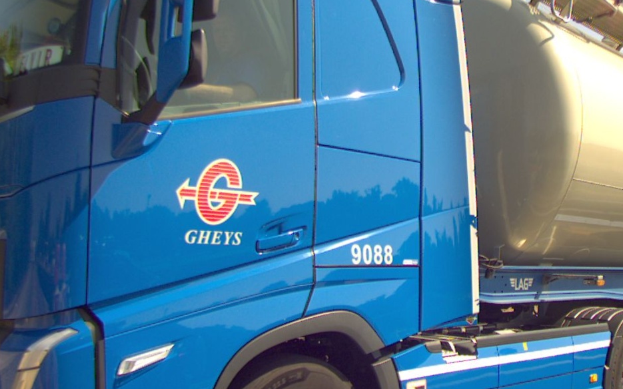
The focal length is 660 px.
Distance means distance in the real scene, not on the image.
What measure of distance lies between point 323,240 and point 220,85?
0.88 meters

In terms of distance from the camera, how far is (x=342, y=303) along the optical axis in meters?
3.47

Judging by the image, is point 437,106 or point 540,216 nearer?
point 437,106

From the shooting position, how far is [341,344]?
14.2 feet

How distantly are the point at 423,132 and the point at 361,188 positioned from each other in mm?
608

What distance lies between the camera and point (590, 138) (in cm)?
516

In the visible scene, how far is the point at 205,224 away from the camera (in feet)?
9.98

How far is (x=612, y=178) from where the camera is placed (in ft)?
18.0

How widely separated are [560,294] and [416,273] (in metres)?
2.59

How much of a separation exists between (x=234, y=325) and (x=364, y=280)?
32.6 inches

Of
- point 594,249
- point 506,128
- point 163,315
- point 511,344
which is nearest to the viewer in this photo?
point 163,315

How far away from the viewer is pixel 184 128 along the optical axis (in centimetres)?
304

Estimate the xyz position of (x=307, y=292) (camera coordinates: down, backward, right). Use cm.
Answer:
(48, -333, -2)

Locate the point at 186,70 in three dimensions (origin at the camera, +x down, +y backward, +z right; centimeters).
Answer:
(-52, -305, -54)

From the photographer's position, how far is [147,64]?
120 inches

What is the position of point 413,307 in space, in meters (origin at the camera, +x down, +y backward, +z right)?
(0.63, -3.80, 0.60)

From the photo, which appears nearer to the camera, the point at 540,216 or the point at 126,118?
the point at 126,118

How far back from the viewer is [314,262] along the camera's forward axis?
3.40m

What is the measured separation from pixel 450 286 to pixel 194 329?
5.72ft

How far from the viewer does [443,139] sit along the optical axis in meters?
4.07

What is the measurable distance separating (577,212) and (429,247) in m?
2.10

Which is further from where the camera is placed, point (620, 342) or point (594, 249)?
point (594, 249)

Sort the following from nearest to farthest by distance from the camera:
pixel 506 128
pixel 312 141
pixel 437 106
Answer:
pixel 312 141 < pixel 437 106 < pixel 506 128
